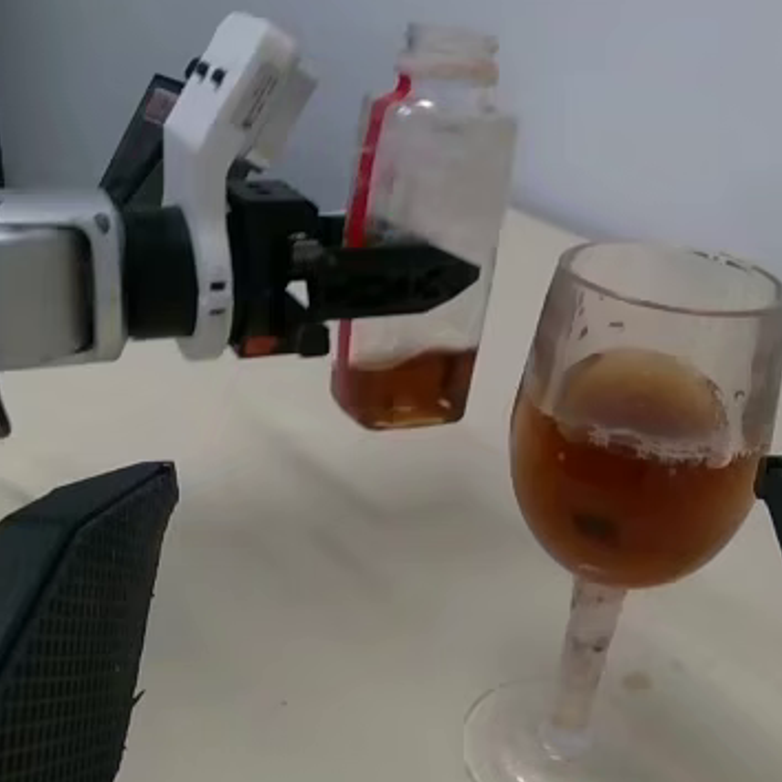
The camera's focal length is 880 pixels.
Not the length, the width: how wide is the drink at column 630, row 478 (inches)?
2.3 inches.
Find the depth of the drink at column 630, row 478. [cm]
21.8 centimetres.
